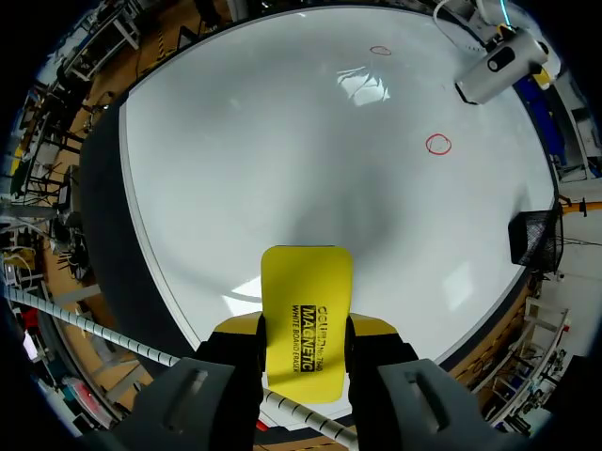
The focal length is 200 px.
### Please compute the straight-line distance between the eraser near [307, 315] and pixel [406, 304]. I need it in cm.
14.0

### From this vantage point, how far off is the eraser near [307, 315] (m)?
0.096

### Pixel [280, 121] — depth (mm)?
176

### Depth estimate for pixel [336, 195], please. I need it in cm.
17.7

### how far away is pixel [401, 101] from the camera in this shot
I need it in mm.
179

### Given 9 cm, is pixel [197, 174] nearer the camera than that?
No.

